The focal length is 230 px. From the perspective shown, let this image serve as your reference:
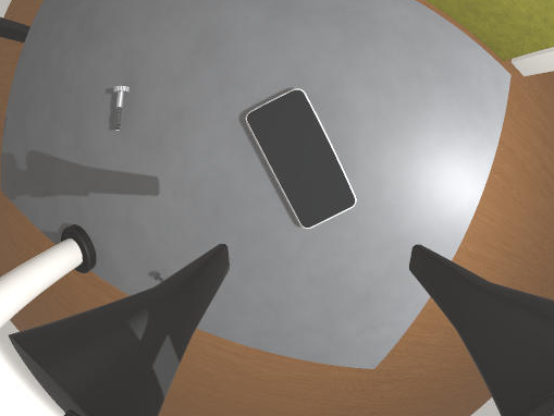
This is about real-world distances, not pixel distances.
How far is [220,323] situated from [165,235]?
0.163 m

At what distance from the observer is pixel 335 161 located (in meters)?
0.258

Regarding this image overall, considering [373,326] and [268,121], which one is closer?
[268,121]

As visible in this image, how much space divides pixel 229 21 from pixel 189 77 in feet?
0.294

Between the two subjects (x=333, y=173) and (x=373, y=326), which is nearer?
(x=333, y=173)

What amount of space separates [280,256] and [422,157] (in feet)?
0.747

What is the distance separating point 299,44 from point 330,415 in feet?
8.775

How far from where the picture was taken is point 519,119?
0.857 m

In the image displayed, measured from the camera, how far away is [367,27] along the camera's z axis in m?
0.217

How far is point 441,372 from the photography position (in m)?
1.441

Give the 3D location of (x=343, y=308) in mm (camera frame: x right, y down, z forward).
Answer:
(97, 152, 319)

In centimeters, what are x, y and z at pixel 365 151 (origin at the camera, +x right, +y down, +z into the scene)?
(10.5, -6.7, 26.0)

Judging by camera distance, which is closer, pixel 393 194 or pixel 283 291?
pixel 393 194

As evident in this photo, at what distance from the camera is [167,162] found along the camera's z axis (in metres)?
0.278

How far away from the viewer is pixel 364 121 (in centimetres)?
25.1

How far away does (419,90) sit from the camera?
23.4cm

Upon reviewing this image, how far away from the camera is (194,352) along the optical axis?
4.685 ft
